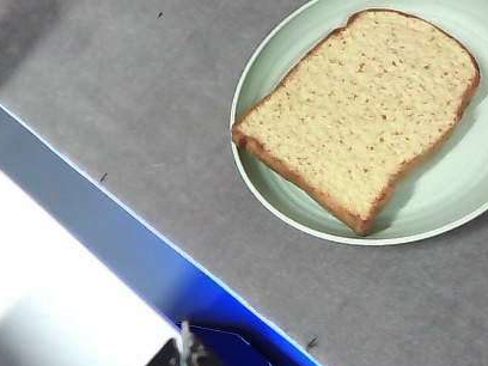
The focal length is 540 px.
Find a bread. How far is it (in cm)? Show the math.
Position in the image: (374, 98)
Edges: (295, 185), (431, 24)
Size in the image = √((431 − 295)² + (185 − 24)²) = 211 px
True size ≈ 14.0 cm
Depth = focal length × true size ÷ size in the image = 540 × 14.0 ÷ 211 = 35.8 cm
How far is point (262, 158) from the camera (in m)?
0.372
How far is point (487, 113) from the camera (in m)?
0.350
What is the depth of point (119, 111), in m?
0.464
